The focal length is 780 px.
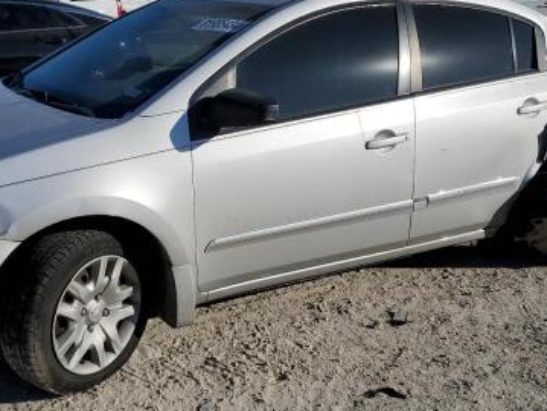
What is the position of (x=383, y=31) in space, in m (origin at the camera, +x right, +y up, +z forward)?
(0.53, 0.85, 3.81)

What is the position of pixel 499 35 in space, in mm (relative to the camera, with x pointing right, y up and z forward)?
(1207, 914, 4264)

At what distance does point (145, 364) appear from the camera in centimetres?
339

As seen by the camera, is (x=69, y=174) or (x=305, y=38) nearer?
(x=69, y=174)

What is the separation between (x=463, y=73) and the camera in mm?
4054

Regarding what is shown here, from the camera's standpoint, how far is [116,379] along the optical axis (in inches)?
128

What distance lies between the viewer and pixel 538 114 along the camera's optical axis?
429 centimetres

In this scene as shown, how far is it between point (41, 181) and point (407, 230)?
1.87 m

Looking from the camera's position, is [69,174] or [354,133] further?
[354,133]

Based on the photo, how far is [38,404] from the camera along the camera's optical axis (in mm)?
3057

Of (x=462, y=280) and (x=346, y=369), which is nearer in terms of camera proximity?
(x=346, y=369)

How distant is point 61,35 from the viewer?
8.44 metres

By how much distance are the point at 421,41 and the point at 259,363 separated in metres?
1.76

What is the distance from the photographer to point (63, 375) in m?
3.01

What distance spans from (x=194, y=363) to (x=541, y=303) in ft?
6.10

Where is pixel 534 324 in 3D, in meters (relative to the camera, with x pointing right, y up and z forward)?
(1.25, -0.57, 3.89)

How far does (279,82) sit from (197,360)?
1.28 m

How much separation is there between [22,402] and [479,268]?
2.65m

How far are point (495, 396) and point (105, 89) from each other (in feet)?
6.98

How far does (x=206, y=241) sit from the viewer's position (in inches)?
129

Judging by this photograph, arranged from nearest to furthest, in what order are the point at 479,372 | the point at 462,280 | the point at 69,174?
the point at 69,174, the point at 479,372, the point at 462,280

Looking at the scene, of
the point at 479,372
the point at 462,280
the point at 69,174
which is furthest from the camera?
the point at 462,280

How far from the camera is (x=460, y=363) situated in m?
3.51
